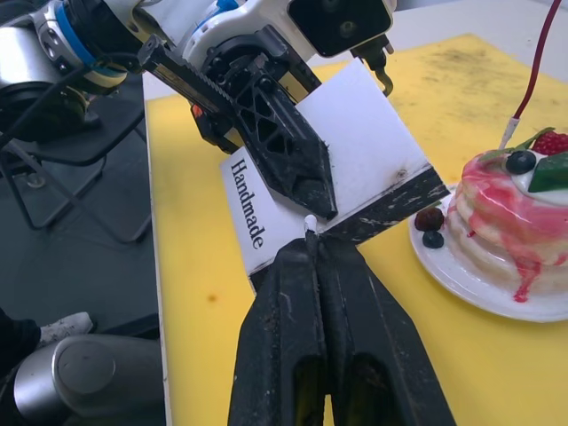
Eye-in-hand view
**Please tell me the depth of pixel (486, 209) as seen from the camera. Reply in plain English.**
Judging by eye, pixel (486, 209) is 7.8 inches from the camera.

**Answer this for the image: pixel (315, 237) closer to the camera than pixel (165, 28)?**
yes

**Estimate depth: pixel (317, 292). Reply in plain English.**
From the lens, pixel (317, 292) is about 2.6 inches away.

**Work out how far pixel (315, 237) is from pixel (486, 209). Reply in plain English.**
The distance separating pixel (315, 237) and pixel (486, 209) is roughly 6.0 inches.

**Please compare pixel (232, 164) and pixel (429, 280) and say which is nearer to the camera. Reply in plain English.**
Weighing pixel (232, 164) against pixel (429, 280) for camera distance, the nearer is pixel (232, 164).

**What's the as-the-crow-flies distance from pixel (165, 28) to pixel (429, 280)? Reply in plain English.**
The straight-line distance between pixel (165, 28) and pixel (429, 280) is 9.2 inches.

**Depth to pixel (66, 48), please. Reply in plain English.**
Seen from the camera, pixel (66, 48) lies at a depth of 9.4 inches.

